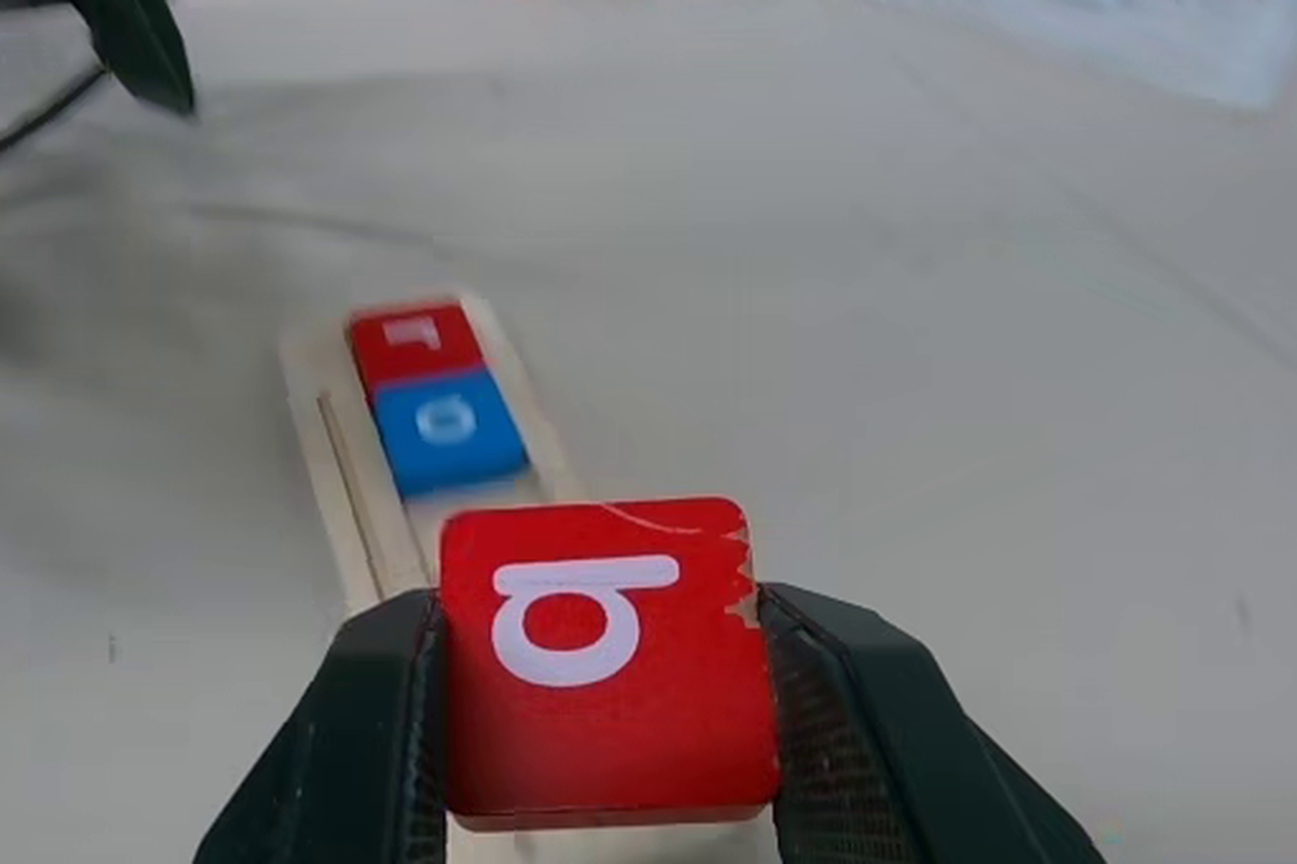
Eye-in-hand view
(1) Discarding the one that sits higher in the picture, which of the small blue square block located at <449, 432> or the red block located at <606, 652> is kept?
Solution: the red block
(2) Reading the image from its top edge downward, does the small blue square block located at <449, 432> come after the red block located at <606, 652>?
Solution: no
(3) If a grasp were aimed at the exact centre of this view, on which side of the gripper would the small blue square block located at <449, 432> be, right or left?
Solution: left
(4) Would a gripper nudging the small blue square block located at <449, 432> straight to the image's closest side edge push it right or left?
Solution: left
